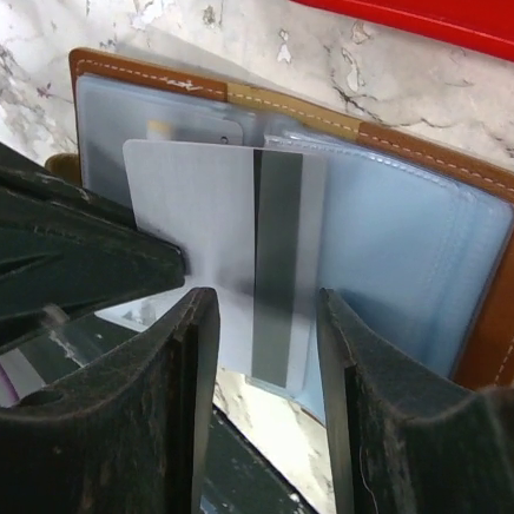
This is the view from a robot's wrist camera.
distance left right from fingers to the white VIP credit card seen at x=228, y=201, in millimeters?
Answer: 10 mm to the left, roughly.
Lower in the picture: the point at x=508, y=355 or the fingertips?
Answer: The point at x=508, y=355 is lower in the picture.
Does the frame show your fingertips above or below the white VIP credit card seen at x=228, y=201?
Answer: The fingertips appear below the white VIP credit card seen at x=228, y=201 in the frame.
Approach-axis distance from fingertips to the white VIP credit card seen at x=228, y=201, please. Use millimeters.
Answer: Roughly 17 mm.
